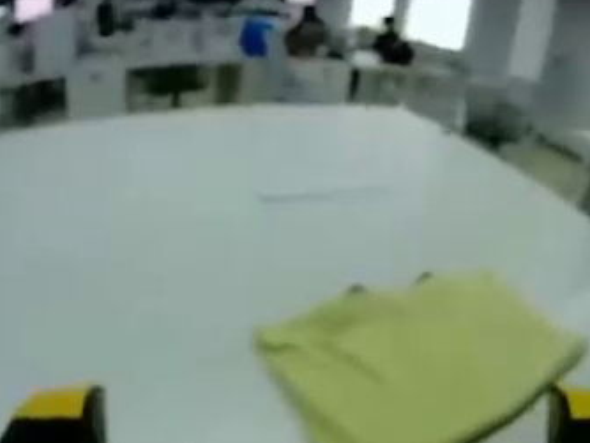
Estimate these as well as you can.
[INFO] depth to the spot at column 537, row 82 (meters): 3.68
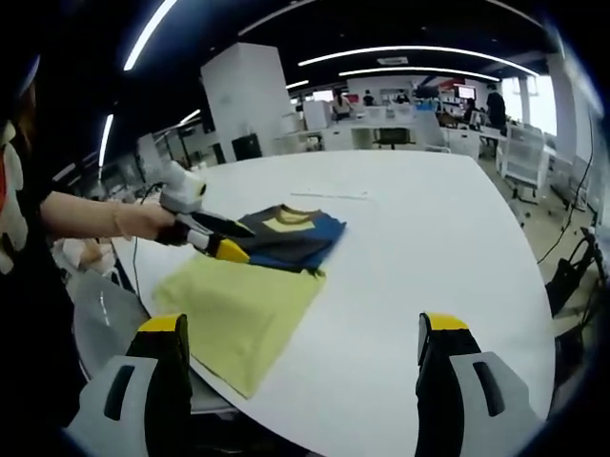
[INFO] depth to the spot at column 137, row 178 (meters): 4.09
